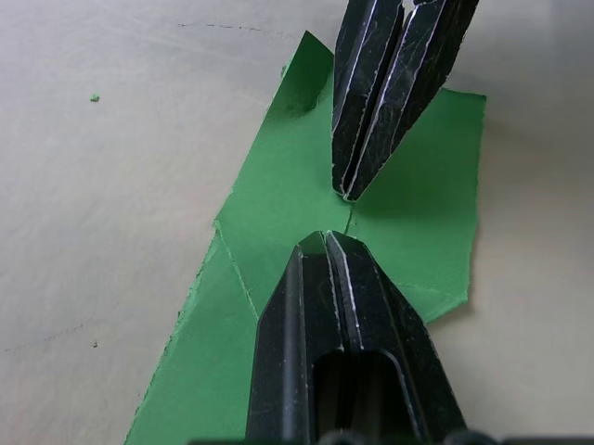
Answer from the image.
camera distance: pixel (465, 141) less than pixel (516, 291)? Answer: No
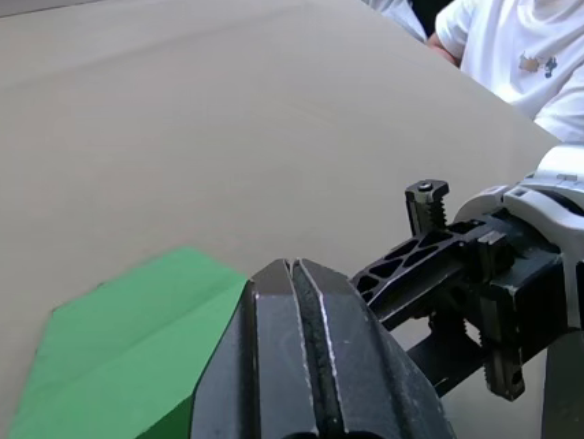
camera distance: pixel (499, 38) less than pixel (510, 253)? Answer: No
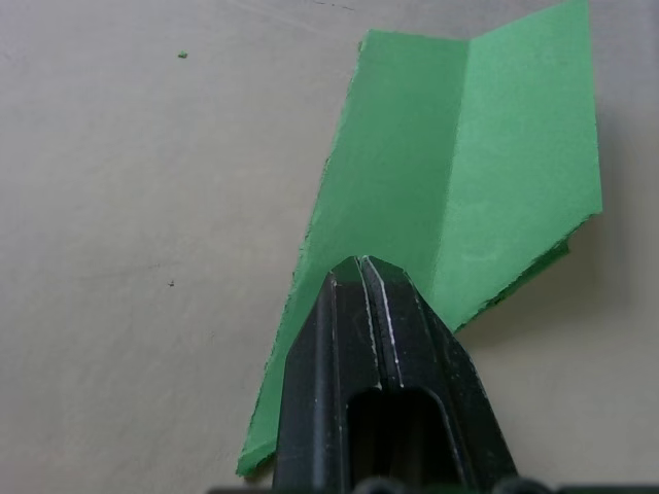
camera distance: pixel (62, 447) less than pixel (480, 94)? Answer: Yes
